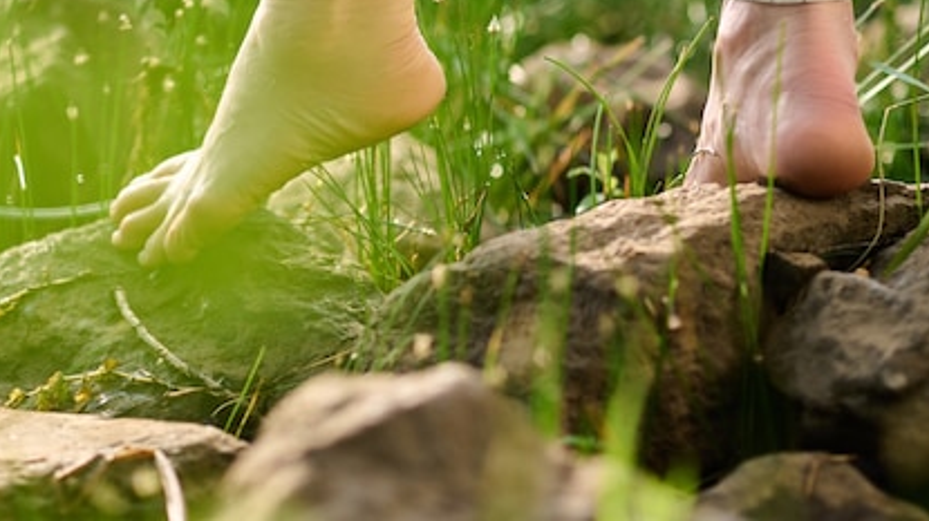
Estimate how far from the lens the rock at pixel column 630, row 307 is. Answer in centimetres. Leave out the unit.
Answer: 159.7
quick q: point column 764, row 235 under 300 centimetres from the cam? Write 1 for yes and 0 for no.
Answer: 1
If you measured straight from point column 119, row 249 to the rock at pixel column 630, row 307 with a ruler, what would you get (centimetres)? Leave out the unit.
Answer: 58.3
